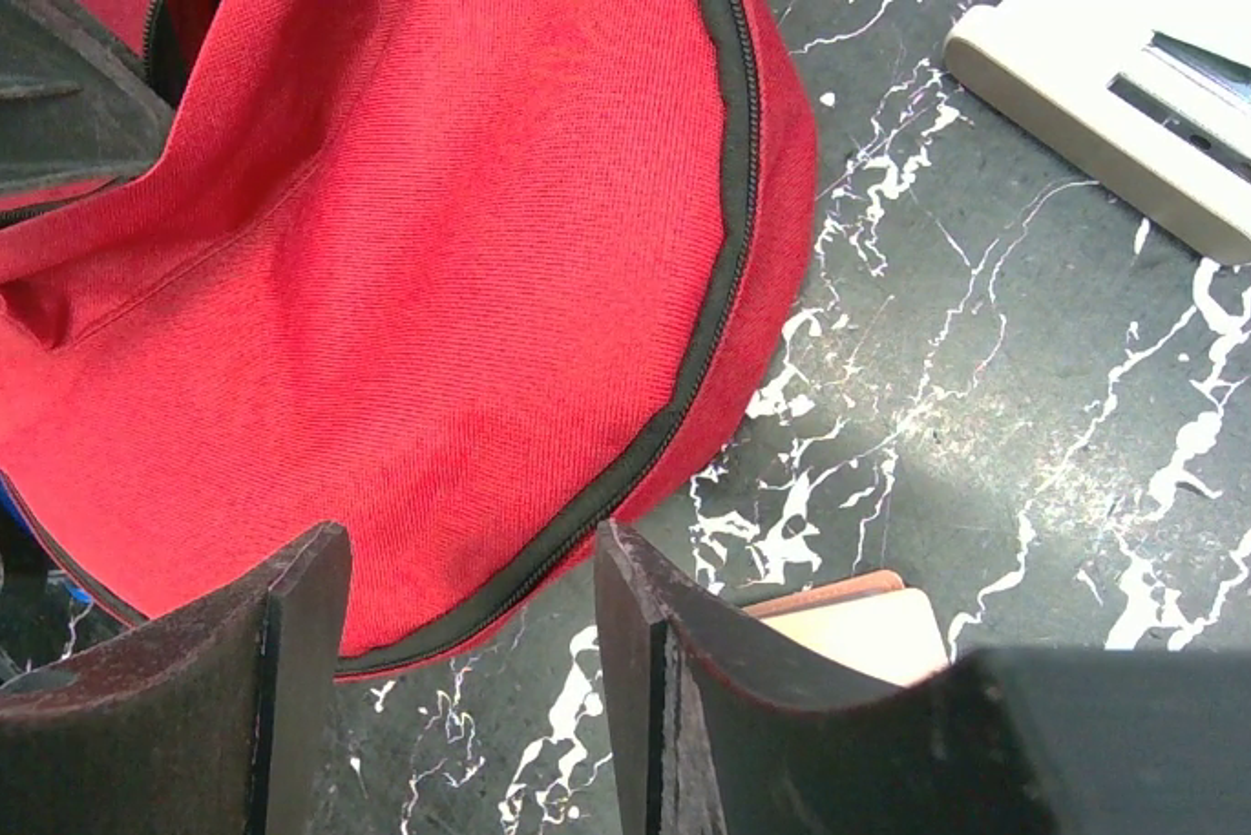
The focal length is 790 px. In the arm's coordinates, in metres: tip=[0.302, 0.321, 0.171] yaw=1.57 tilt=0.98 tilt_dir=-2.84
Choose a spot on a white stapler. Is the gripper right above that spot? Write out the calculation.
White stapler: pixel (1138, 81)
Spot straight below the gripper: (549, 527)
Gap right in the picture: about 0.142 m
Gap up in the picture: about 0.118 m
Picture right, in the arm's axes = (cos(yaw), sin(yaw)) = (cos(1.57), sin(1.57)) = (0.001, 1.000)
Picture up, in the arm's axes = (-sin(yaw), cos(yaw)) = (-1.000, 0.001)
Move = gap right * picture right + gap up * picture up = 0.142 * (0.001, 1.000) + 0.118 * (-1.000, 0.001) = (-0.118, 0.142) m
New position = tip + move = (0.302, 0.321) + (-0.118, 0.142) = (0.184, 0.463) m
Distance to move = sqrt((-0.118)^2 + 0.142^2) = 0.185 m
Lined up (within 0.02 m)? 0.185 >= 0.02, so no
